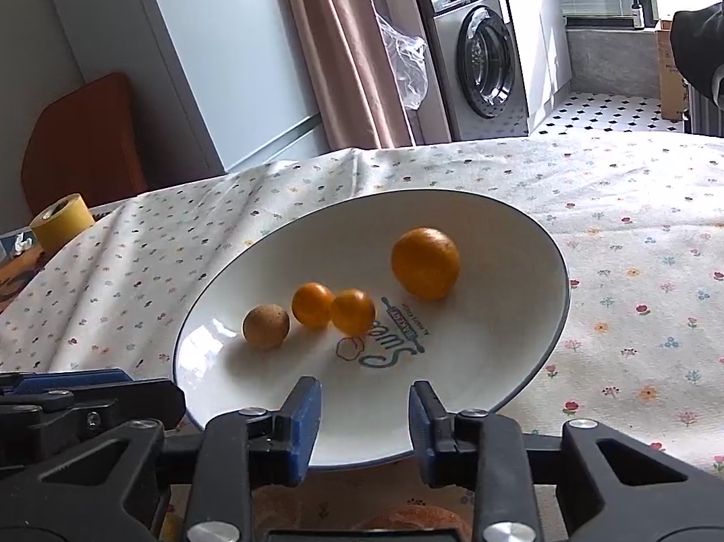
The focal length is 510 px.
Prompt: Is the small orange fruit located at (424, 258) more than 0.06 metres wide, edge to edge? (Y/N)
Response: N

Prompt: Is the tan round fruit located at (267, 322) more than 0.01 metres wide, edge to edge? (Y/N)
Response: Y

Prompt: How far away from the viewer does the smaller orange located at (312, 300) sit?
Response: approximately 0.280 metres

